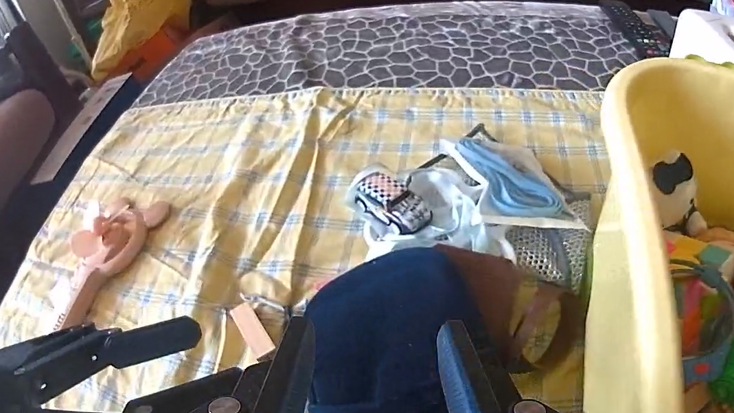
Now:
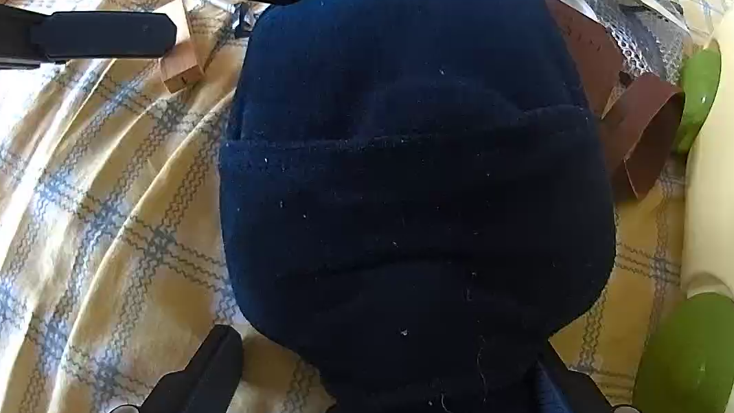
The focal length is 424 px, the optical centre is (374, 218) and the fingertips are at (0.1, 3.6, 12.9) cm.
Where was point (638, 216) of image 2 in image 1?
[557, 377]
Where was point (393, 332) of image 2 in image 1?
out of view
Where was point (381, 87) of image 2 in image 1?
[380, 363]
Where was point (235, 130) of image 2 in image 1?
[314, 399]
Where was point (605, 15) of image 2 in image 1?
[521, 239]
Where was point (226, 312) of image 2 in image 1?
out of view
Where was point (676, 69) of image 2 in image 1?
[580, 260]
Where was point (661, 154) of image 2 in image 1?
[569, 330]
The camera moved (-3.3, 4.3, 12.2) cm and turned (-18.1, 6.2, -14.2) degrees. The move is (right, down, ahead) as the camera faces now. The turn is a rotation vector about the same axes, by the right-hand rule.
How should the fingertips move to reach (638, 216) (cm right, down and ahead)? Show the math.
Match in image 1: (557, 377)
Lens distortion: too large to triangulate
Estimated depth ≈ 14.0 cm
Right of the camera ≈ 10.1 cm
Down from the camera ≈ -0.1 cm
Offset = (right, down, depth) − fingertips = (10.1, -0.1, 14.0) − (0.1, 3.6, 12.9) = (10.0, -3.7, 1.1) cm
Is that point where the fingertips would close? no
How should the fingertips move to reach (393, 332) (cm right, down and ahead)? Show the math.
Match in image 1: out of view, so can't triangulate
Estimated depth ≈ 8.8 cm
Right of the camera = (x − centre x) × depth / focal length = (393 − 374) × 8.8 / 424 = 0.4 cm
Down from the camera = (y − centre y) × depth / focal length = (332 − 218) × 8.8 / 424 = 2.4 cm
Offset = (right, down, depth) − fingertips = (0.4, 2.4, 8.8) − (0.1, 3.6, 12.9) = (0.3, -1.2, -4.1) cm
Is that point where the fingertips would close? no
